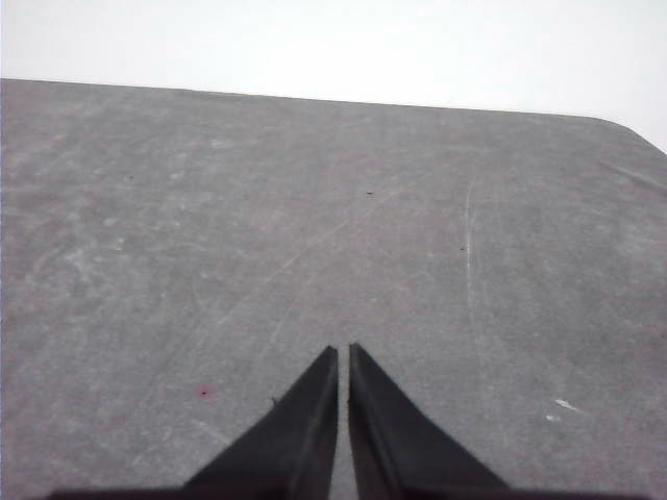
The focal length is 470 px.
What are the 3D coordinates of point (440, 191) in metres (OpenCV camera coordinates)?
(0.097, -0.057, 0.467)

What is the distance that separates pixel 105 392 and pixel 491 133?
541 mm

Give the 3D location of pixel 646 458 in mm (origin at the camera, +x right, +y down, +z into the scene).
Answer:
(150, 104, 233)

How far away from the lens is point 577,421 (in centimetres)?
24.9

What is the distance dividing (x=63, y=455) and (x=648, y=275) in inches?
15.82

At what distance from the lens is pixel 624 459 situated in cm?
23.2

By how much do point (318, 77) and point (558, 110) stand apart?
355 millimetres

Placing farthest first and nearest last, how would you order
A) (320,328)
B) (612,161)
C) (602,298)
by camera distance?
(612,161) → (602,298) → (320,328)

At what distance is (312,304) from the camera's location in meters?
0.312

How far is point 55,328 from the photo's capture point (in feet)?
0.915

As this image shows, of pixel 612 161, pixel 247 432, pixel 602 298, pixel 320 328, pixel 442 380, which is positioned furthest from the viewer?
pixel 612 161

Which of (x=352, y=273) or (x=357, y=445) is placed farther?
(x=352, y=273)

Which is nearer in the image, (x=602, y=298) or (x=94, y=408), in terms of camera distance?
(x=94, y=408)

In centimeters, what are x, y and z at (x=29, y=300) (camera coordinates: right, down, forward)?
(-19.6, 3.3, 29.7)

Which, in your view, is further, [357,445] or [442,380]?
[442,380]

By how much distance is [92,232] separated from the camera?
0.366 metres

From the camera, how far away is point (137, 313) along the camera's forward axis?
0.295 m

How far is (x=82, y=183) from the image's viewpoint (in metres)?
0.430

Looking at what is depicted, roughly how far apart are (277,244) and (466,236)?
0.158m

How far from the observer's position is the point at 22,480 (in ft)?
0.666

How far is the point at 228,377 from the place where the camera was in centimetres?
25.8

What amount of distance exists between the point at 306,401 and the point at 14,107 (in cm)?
66.2

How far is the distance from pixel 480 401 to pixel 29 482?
8.54 inches
